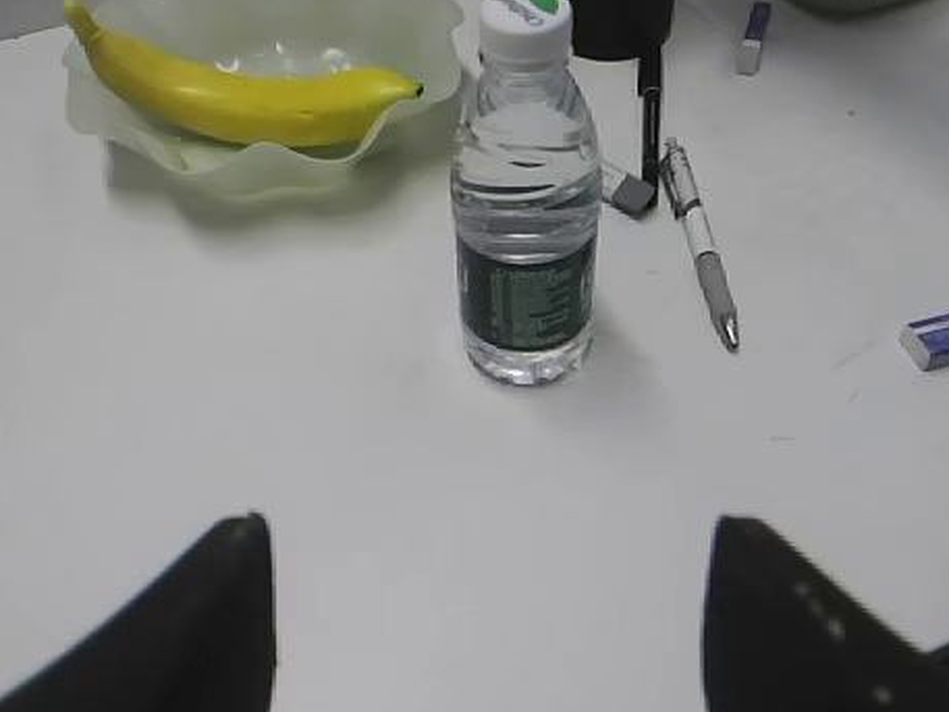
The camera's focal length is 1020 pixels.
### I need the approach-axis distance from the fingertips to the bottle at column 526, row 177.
26.2 centimetres along the approach axis.

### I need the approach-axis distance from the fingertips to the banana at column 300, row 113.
43.7 centimetres along the approach axis.

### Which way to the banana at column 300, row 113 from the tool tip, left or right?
That's left.

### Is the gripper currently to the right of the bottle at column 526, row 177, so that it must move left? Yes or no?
No.

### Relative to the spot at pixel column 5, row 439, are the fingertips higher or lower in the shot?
The fingertips are lower in the shot.

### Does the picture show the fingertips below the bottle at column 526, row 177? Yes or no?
Yes.

